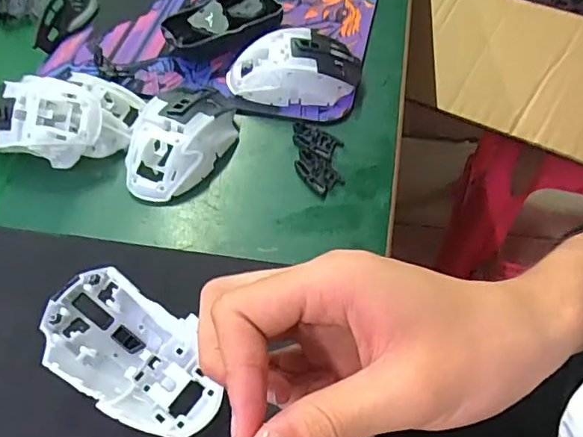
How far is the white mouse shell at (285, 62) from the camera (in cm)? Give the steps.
Edge pixels: (227, 72), (362, 72)
Physical size ≈ 11.8 cm
Apparent size = 362 − 227 = 135 px
Focal length ≈ 540 px
Distance from the camera = focal length × physical size ÷ apparent size = 540 × 11.8 ÷ 135 = 47.2 cm
